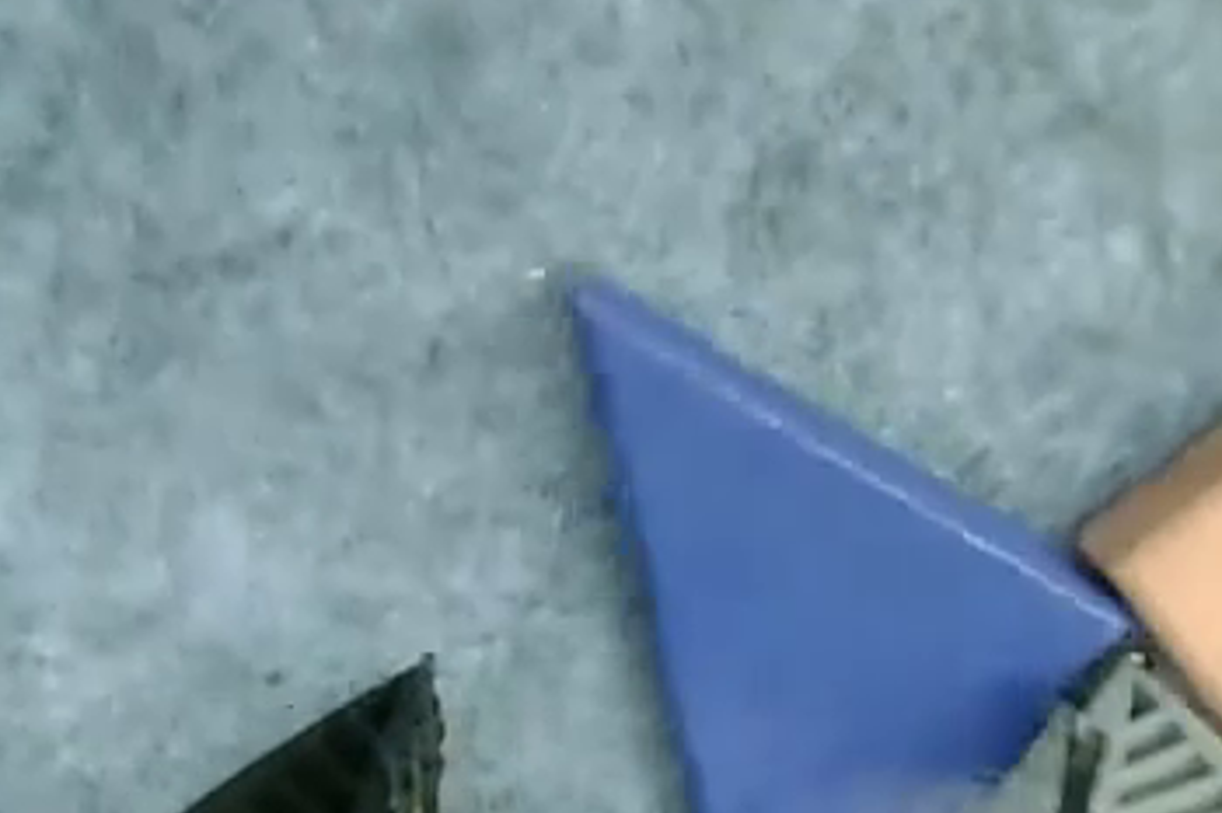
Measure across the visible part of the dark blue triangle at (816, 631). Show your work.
Physical size ≈ 3.2 cm
Edges: (662, 671), (1078, 565)
Size in the image = √((1078 − 662)² + (671 − 565)²) = 429 px
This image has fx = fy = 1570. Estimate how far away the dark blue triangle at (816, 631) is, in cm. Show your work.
Depth = focal length × physical size ÷ size in the image = 1570 × 3.2 ÷ 429 = 11.7 cm
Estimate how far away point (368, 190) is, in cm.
11.4
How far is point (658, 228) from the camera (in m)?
0.115
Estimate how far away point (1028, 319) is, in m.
0.117
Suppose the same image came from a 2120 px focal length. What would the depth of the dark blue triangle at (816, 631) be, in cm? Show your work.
Depth = focal length × physical size ÷ size in the image = 2120 × 3.2 ÷ 429 = 15.8 cm
